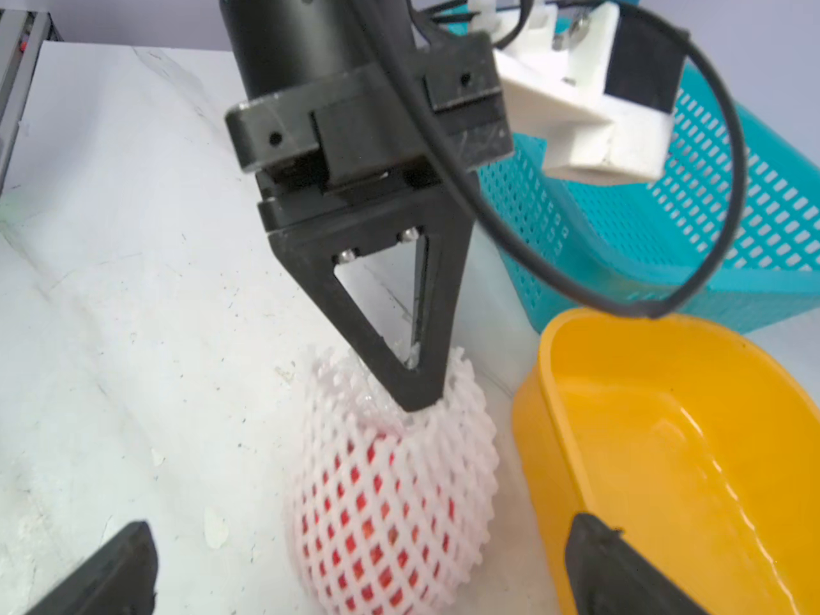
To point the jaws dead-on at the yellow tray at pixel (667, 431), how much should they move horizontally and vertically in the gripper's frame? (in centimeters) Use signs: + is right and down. [+20.6, +11.5]
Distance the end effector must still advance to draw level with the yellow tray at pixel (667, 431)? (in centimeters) 15.7
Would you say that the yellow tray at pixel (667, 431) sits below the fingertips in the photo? no
